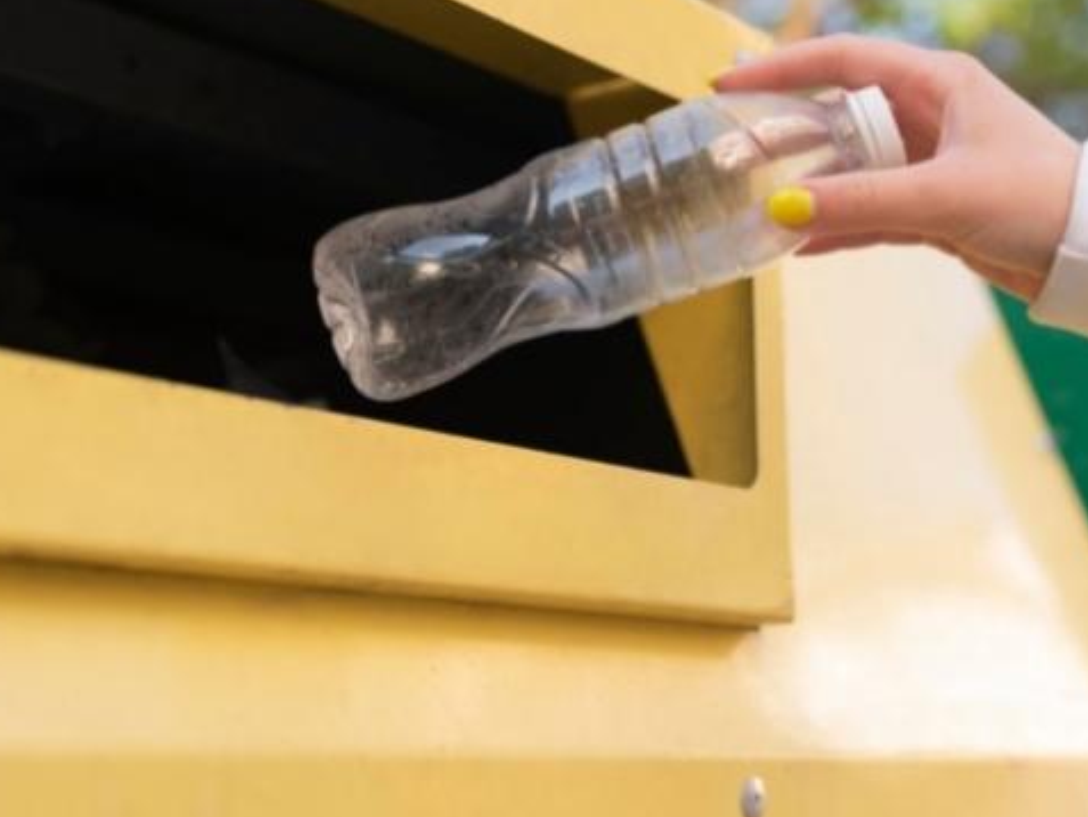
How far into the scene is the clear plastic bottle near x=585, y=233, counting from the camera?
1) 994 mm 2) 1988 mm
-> 1
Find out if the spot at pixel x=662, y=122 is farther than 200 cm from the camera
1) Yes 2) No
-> 2
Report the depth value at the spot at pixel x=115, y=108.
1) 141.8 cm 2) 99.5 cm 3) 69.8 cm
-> 2
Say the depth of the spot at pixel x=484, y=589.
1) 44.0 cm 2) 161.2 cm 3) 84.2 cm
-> 3
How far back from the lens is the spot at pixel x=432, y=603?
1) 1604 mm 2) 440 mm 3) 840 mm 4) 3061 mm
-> 3
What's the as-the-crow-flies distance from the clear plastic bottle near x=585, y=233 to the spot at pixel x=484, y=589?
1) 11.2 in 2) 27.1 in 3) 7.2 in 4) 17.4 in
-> 3
